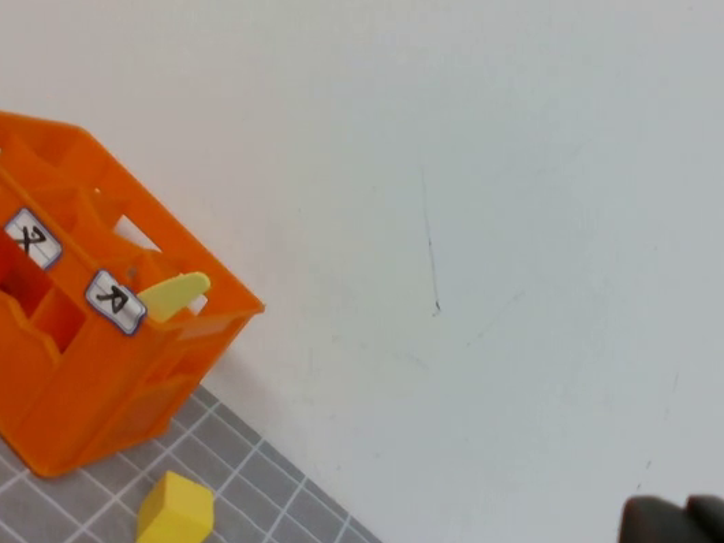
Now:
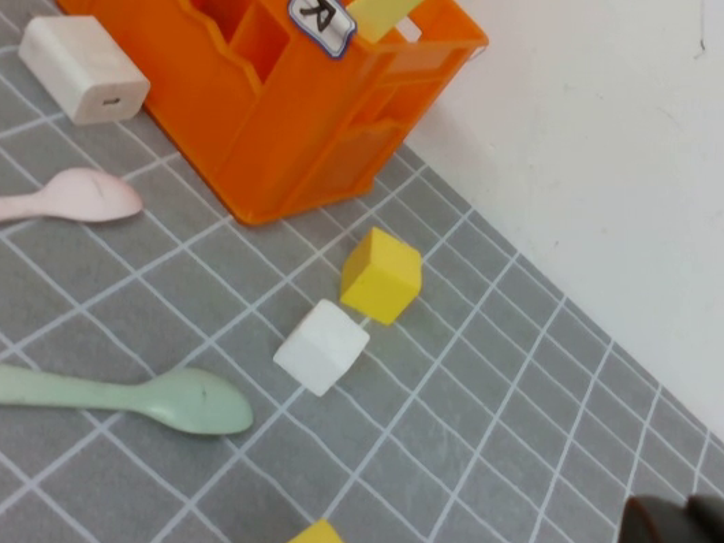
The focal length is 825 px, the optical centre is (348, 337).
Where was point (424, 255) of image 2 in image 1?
[218, 488]
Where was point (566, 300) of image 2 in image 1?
[350, 518]
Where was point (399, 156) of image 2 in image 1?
[194, 396]
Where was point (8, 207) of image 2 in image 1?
out of view
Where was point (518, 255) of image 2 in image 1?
[305, 479]
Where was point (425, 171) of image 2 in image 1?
[218, 408]
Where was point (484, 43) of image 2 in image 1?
[260, 310]
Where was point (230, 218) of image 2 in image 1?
[26, 472]
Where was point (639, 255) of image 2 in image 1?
[408, 475]
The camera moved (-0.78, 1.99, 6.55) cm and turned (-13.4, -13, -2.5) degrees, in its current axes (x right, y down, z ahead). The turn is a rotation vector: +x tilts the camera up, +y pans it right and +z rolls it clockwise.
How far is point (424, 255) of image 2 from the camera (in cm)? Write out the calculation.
In image 1: (218, 488)
Lens distortion: small
Corrected for the turn = (218, 488) rotated by (13.4, 13, 2.5) degrees = (406, 290)
Parallax in y = 290 - 255 = 35 px
Pixels from centre = 290 - 337 = -47 px
Depth = (focal length * move down - pixels from centre * move ahead) / parallax = (825 * 1.99 - (-47) * 6.55) / 35 = (1641.75 - (-307.85)) / 35 = 1949.6 / 35 = 55.7 cm
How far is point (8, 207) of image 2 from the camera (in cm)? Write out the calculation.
In image 1: out of view, so can't triangulate
Estimated depth ≈ 38.1 cm
